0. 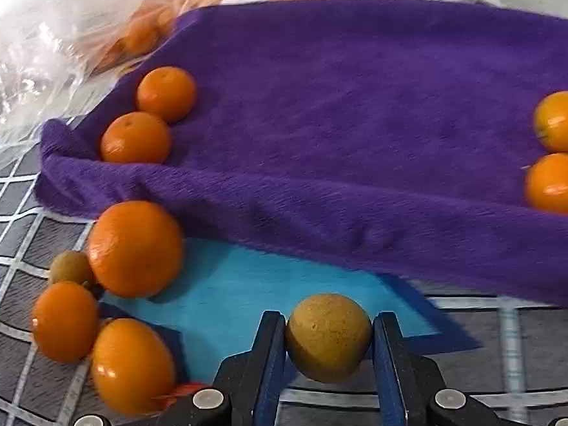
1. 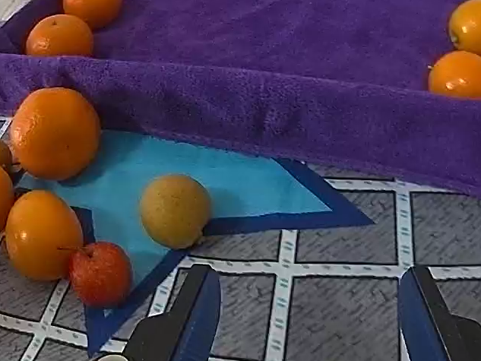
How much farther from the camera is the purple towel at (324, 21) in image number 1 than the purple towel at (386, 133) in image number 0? 5.8 centimeters
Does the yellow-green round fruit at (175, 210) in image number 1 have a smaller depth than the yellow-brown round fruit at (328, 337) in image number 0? No
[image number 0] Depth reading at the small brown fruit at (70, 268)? Approx. 15.6 centimeters
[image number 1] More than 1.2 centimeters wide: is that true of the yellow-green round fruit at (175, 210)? Yes
